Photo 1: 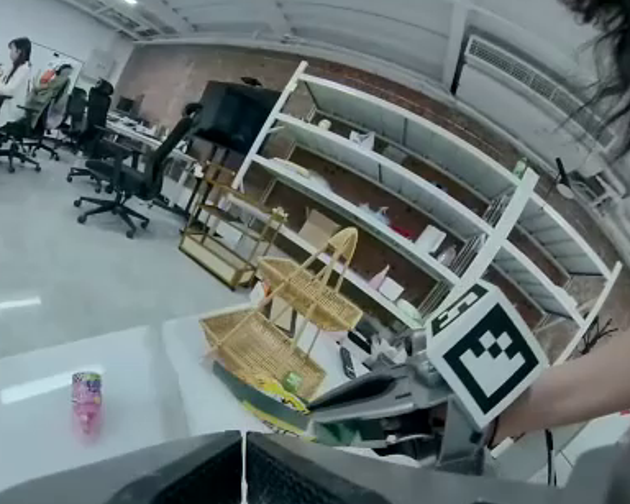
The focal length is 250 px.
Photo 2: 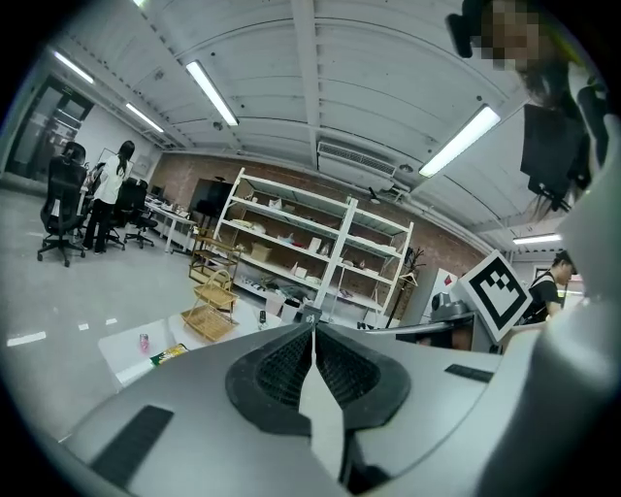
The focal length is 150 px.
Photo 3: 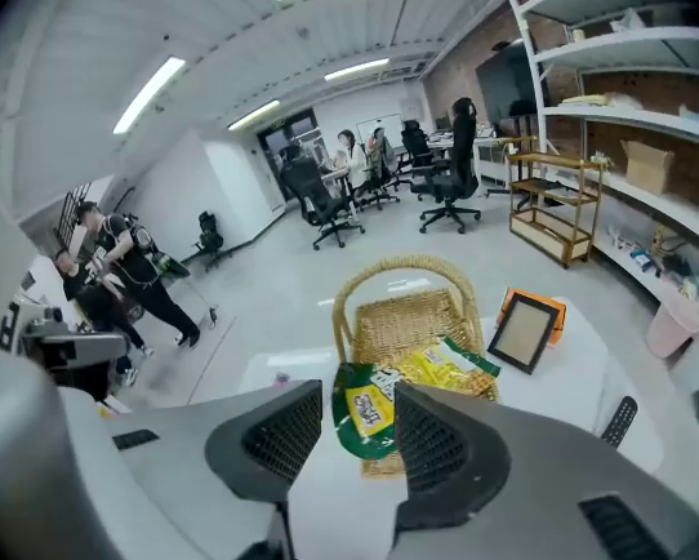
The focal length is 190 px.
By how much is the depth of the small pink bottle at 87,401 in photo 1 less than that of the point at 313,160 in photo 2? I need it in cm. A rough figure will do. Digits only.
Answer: 234
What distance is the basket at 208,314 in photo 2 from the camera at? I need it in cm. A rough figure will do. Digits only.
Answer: 70
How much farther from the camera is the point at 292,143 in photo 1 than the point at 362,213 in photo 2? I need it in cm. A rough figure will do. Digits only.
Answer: 65
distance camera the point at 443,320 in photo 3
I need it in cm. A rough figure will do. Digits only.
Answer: 26
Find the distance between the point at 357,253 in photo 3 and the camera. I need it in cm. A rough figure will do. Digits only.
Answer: 195
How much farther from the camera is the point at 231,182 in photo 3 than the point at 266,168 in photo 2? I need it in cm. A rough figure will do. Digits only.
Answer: 83
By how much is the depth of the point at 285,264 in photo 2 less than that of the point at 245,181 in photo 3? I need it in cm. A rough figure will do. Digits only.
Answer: 147
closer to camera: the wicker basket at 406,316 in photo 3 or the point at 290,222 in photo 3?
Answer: wicker basket at 406,316 in photo 3
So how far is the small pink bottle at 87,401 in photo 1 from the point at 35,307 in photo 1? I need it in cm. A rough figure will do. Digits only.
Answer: 90
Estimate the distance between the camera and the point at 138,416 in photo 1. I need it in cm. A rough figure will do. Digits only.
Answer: 22
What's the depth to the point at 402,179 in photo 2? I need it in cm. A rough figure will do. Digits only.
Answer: 231
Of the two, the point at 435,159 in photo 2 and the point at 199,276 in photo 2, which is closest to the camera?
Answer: point at 435,159 in photo 2
